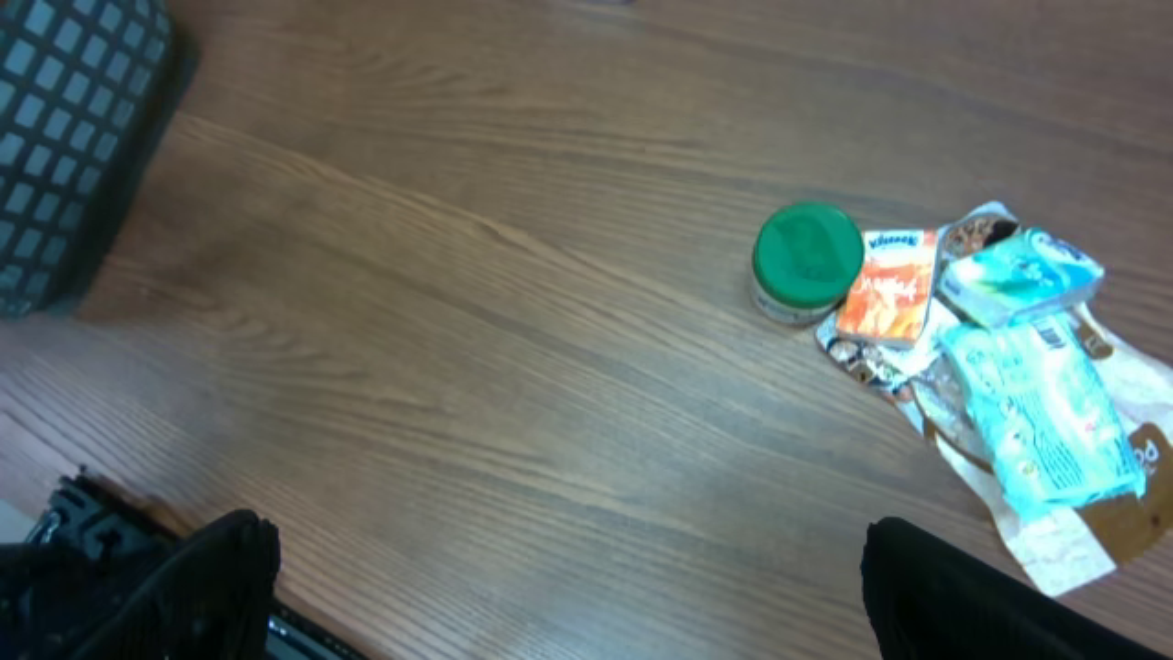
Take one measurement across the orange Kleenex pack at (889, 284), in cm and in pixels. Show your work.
Physical size ≈ 7.5 cm
Opposite edges: (877, 341), (901, 232)
Size in the image = √((901 - 877)² + (341 - 232)²) = 112 px
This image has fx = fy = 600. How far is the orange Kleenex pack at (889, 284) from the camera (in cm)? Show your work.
Distance = focal length × physical size / size in the image = 600 × 7.5 / 112 = 40.2 cm
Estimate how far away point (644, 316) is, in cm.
46.9
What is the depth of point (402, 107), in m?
0.558
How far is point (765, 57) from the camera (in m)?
0.485
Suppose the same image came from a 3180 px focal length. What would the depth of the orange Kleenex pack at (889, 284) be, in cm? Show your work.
Distance = focal length × physical size / size in the image = 3180 × 7.5 / 112 = 212.9 cm
